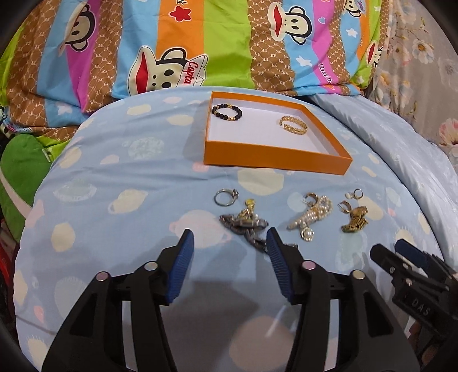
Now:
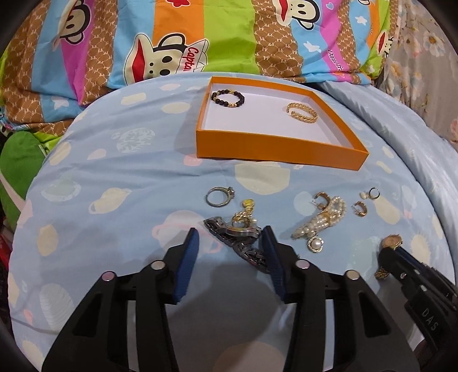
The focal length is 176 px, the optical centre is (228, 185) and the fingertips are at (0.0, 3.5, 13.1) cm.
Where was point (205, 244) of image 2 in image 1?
[216, 237]
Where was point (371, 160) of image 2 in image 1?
[357, 166]
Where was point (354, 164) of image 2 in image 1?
[339, 170]
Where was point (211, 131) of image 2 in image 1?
[218, 141]
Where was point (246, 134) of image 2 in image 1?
[246, 145]
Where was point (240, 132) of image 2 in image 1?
[242, 143]
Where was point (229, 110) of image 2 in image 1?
[229, 123]
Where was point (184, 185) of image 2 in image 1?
[195, 188]
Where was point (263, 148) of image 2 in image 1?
[260, 156]
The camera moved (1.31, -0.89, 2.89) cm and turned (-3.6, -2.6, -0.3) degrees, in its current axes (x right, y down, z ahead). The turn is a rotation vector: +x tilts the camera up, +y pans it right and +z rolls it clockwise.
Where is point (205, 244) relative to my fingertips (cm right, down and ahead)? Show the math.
In image 1: (216, 237)
Lens distortion: small
Without the rotation = (216, 237) rotated by (3.6, 2.6, 0.3) degrees = (224, 225)
Shift in x = 224 − 205 = 19 px
Pixels from centre = 224 − 228 = -4 px
Depth = (focal length × move right − pixels from centre × move ahead) ÷ shift = (176 × 1.31 − (-4) × 2.89) ÷ 19 = (230.56 − (-11.56)) ÷ 19 = 242.12 ÷ 19 = 12.7 cm
Right of the camera ≈ -1.8 cm
Down from the camera ≈ 4.4 cm
Offset = (right, down, depth) − fingertips = (-1.8, 4.4, 12.7) − (0.0, 3.5, 13.1) = (-1.8, 0.9, -0.4) cm
If I closed now, would that point be between the fingertips? yes
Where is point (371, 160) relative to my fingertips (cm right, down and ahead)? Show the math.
In image 1: (357, 166)
Lens distortion: too large to triangulate
Estimated depth ≈ 21.0 cm
Right of the camera ≈ 22.9 cm
Down from the camera ≈ -4.0 cm
Offset = (right, down, depth) − fingertips = (22.9, -4.0, 21.0) − (0.0, 3.5, 13.1) = (22.9, -7.5, 7.9) cm
If I closed now, would that point be between the fingertips? no
